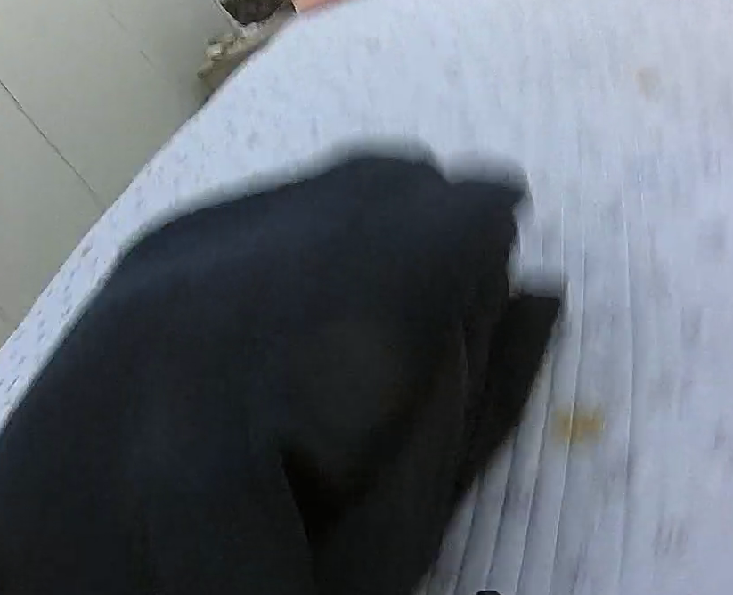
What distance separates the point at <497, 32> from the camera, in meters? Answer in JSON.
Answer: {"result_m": 0.668}
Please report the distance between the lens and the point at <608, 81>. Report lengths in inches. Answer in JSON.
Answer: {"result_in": 18.8}
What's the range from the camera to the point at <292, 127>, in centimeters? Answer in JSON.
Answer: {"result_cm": 70.0}
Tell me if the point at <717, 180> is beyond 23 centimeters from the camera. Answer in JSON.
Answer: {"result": true}
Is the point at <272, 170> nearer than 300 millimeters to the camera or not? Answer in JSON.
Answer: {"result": false}
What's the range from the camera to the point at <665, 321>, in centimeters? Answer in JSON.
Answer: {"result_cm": 27.5}
